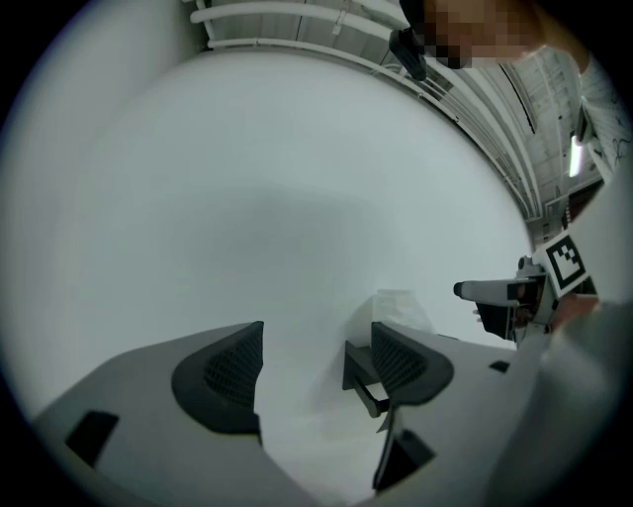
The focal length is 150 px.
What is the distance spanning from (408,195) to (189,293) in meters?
0.477

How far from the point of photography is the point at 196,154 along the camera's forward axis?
21.3 cm

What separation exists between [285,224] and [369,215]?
15.9cm

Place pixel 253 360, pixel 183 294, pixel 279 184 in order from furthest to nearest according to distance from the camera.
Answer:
pixel 279 184, pixel 183 294, pixel 253 360

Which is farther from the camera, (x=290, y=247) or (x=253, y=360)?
(x=290, y=247)

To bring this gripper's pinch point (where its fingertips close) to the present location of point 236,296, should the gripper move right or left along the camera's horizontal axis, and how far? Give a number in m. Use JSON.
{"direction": "left", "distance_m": 0.121}

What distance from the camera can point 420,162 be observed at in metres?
0.379

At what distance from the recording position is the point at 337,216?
0.841ft

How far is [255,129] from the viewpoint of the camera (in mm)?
258

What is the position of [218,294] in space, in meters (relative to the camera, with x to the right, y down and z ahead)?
(-0.140, 0.059, 0.182)

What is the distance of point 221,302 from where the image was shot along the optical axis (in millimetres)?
181

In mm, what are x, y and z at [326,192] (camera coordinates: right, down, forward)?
(16, -109, 262)

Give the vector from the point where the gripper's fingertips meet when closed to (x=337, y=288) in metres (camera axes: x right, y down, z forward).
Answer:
(0.023, 0.004, 0.119)

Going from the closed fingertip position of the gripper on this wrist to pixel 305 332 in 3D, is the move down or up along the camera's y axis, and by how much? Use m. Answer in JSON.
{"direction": "down", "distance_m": 0.063}

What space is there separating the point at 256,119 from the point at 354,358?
503mm

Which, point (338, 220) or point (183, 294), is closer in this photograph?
point (183, 294)

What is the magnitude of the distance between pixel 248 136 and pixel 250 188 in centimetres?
14.2

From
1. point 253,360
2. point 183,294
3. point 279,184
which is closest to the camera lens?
point 253,360

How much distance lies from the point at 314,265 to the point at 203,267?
16.5 centimetres

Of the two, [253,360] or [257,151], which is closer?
[253,360]

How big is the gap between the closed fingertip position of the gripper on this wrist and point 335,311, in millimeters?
118

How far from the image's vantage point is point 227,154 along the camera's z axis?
230mm

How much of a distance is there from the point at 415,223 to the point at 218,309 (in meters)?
0.413

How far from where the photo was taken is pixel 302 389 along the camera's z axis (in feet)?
0.583

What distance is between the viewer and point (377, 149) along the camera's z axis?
0.334 m

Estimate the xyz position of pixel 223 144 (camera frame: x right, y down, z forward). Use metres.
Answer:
(-0.191, -0.219, 0.232)

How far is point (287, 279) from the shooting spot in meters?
0.213
